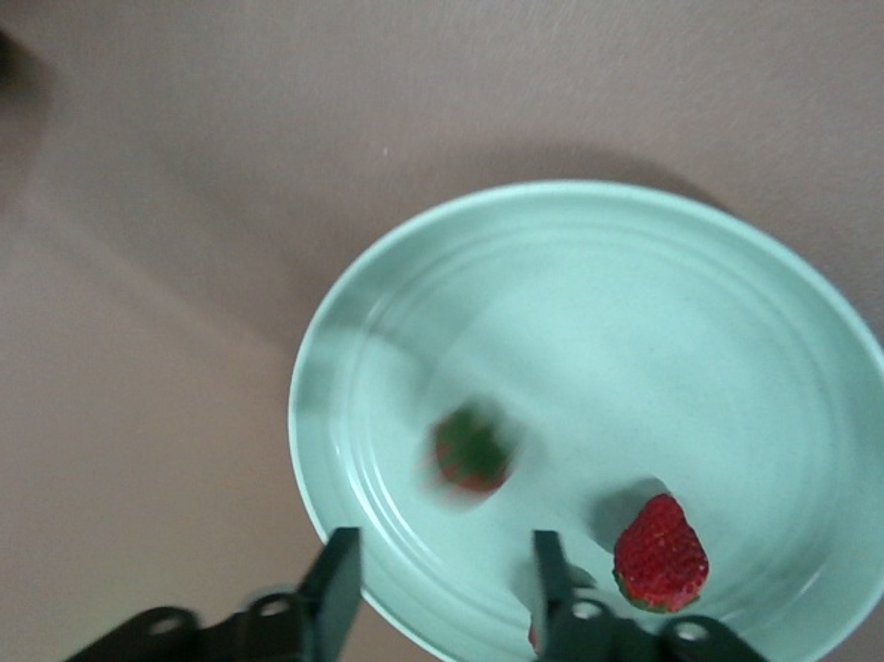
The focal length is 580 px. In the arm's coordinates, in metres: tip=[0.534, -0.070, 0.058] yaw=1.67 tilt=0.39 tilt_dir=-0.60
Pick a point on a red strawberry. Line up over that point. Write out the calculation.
Red strawberry: at (660, 554)
Going straight down, the gripper lands at: (490, 478)
Gap right in the image: about 0.061 m
Gap up in the image: about -0.014 m
Image right, in the arm's axes = (cos(yaw), sin(yaw)) = (cos(1.67), sin(1.67)) = (-0.099, 0.995)
Image up, in the arm's axes = (-sin(yaw), cos(yaw)) = (-0.995, -0.099)
Move = gap right * image right + gap up * image up = 0.061 * (-0.099, 0.995) + (-0.014) * (-0.995, -0.099) = (0.008, 0.062) m
Target = tip + move = (0.534, -0.070) + (0.008, 0.062) = (0.542, -0.008) m
Distance to move = sqrt(0.008^2 + 0.062^2) = 0.063 m
Already lined up (within 0.02 m)? 0.063 >= 0.02, so no
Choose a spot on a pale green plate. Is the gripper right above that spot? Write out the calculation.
Pale green plate: at (657, 342)
Going straight down, the gripper lands at: (490, 478)
Gap right in the image: about 0.055 m
Gap up in the image: about 0.054 m
Image right, in the arm's axes = (cos(yaw), sin(yaw)) = (cos(1.67), sin(1.67)) = (-0.099, 0.995)
Image up, in the arm's axes = (-sin(yaw), cos(yaw)) = (-0.995, -0.099)
Move = gap right * image right + gap up * image up = 0.055 * (-0.099, 0.995) + 0.054 * (-0.995, -0.099) = (-0.059, 0.049) m
Target = tip + move = (0.534, -0.070) + (-0.059, 0.049) = (0.475, -0.021) m
Distance to move = sqrt((-0.059)^2 + 0.049^2) = 0.077 m
Lined up (within 0.02 m)? 0.077 >= 0.02, so no
